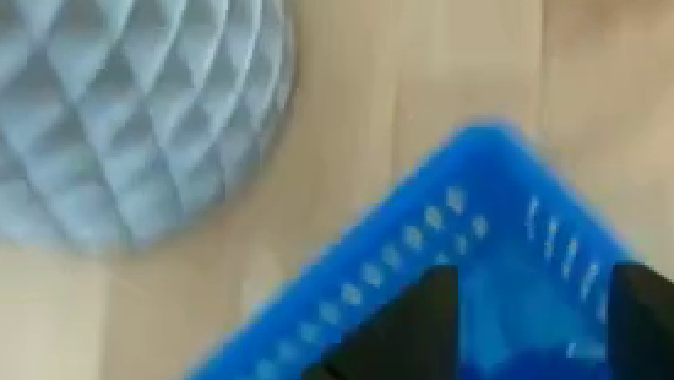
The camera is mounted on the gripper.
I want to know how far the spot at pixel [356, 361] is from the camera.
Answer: Depth: 3.0 inches.
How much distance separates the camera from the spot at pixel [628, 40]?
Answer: 9.2 inches.
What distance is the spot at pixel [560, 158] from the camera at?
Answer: Close to 9.1 inches.
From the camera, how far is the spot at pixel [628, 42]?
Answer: Approximately 9.1 inches.
